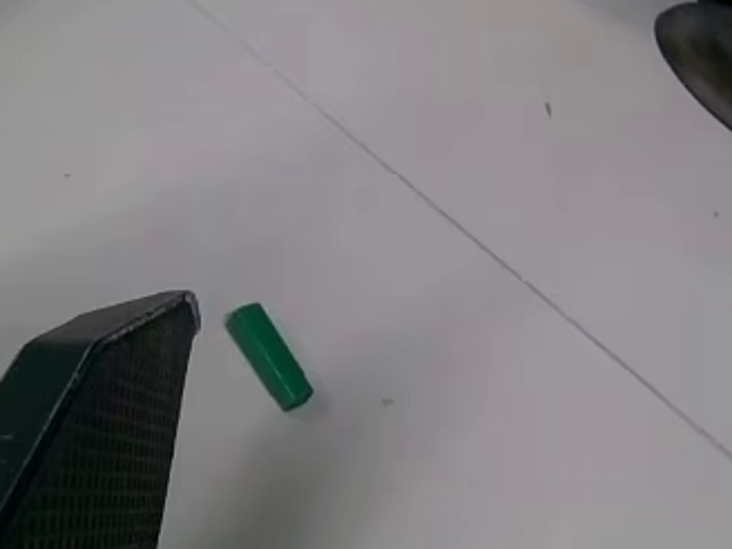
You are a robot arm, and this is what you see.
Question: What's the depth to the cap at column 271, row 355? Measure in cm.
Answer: 25.8

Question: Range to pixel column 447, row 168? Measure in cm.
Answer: 38.8

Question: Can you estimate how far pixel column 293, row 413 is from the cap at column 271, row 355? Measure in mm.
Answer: 18

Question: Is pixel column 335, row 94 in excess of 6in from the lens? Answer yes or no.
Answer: Yes.

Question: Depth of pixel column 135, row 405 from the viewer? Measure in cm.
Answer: 8.4

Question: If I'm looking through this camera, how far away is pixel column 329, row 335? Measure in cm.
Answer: 28.6

